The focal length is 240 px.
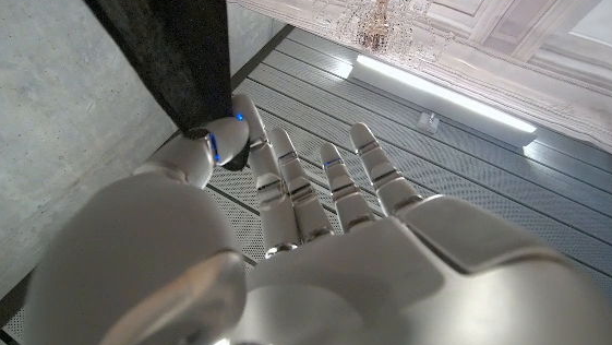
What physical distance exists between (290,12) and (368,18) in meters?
0.232

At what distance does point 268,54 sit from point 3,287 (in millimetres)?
1807

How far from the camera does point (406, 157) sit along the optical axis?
4.986 ft

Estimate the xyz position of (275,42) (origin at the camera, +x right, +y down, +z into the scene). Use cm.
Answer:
(-25.1, -96.2, 196.0)

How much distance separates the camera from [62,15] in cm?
68.0

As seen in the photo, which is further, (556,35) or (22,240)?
(22,240)

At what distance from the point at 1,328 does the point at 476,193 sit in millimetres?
2204

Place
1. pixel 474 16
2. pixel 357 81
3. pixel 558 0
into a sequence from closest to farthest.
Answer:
1. pixel 558 0
2. pixel 474 16
3. pixel 357 81

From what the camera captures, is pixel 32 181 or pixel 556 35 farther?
pixel 32 181

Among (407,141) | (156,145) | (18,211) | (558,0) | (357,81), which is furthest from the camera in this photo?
(357,81)

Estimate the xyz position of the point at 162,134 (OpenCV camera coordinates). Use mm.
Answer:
(-764, -182, 1237)

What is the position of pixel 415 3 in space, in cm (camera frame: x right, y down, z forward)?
(25.4, -36.4, 59.8)

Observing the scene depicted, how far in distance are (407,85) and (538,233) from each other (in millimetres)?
1081

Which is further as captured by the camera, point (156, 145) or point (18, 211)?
point (156, 145)

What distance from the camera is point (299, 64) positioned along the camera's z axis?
185.5 cm

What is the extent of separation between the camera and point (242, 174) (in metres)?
1.264

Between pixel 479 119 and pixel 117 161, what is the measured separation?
2.157 metres

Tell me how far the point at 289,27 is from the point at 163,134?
1.435 meters

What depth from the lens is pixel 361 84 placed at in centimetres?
182.7

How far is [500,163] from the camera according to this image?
1625 mm

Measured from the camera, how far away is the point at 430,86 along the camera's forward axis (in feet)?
5.616

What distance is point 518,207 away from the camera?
1.467 meters

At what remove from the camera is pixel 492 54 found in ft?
1.935
